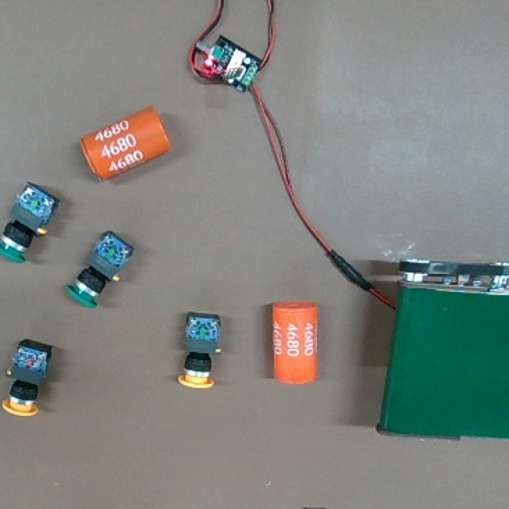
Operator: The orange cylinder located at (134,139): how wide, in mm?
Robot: 44 millimetres
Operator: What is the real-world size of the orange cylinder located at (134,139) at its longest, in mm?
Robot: 77 millimetres
